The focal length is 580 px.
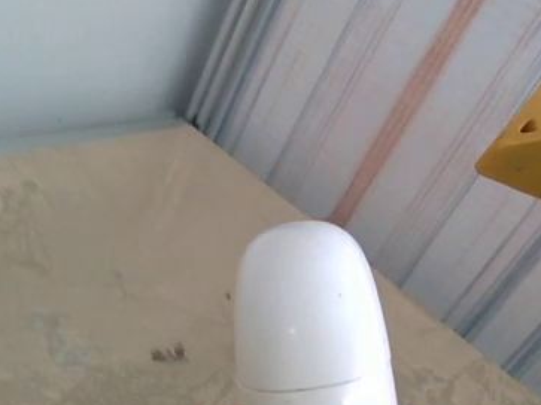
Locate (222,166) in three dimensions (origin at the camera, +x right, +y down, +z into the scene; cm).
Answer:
(-6.0, -4.6, 75.7)

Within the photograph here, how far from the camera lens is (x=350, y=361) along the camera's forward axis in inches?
2.65

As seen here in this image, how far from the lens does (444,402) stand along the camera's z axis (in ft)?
1.80

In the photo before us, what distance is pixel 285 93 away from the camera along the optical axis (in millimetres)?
801

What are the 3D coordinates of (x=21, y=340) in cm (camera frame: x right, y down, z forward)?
(-17.3, 9.7, 41.7)

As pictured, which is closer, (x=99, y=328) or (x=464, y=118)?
(x=99, y=328)

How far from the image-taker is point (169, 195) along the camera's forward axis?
0.65 m

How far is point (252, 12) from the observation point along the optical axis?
0.79 m

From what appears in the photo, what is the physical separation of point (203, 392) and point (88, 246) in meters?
0.17

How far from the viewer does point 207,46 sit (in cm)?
85.3

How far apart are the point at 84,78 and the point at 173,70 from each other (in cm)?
15.5

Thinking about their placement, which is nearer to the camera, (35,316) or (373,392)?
(373,392)

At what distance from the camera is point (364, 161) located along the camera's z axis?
29.91 inches

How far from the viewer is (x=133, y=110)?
858 millimetres

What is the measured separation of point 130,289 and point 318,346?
0.46 meters

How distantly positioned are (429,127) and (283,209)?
207 millimetres

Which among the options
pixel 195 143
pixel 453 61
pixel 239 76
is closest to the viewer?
pixel 453 61

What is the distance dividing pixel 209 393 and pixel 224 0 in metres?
0.57

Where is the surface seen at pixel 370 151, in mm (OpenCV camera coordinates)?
(131, -67, 753)

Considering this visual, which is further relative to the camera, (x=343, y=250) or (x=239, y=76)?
(x=239, y=76)

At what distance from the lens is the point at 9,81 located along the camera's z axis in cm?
66.6

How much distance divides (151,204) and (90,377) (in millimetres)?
239

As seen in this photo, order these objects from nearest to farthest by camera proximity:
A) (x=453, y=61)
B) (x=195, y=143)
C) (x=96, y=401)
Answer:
1. (x=96, y=401)
2. (x=453, y=61)
3. (x=195, y=143)
